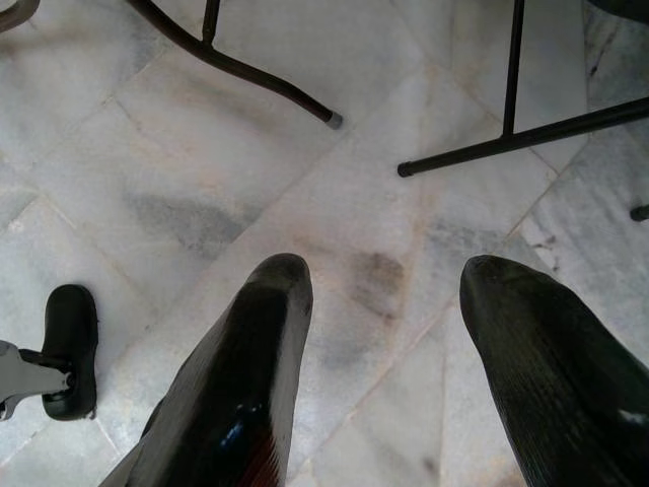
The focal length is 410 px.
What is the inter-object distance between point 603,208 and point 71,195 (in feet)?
2.97

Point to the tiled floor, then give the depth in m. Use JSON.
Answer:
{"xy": [305, 183], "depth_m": 0.681}

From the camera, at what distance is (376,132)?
0.70 m

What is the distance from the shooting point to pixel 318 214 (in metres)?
0.68

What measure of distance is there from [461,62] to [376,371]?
0.56 meters

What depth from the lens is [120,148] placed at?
670 mm

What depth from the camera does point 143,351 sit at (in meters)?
0.63

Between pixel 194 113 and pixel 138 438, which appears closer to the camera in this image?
pixel 138 438

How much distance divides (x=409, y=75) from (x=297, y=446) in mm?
643

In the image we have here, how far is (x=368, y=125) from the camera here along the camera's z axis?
70.2cm

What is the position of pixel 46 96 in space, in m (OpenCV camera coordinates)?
(-0.460, -0.234, 0.676)

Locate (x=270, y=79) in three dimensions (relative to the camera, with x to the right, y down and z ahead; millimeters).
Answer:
(-80, -231, 598)

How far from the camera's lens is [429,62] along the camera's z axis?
2.391 ft

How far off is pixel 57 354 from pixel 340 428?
428 mm

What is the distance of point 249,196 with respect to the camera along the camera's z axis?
673mm

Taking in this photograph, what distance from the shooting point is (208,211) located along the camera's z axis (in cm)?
66.5

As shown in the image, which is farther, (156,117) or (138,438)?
(156,117)
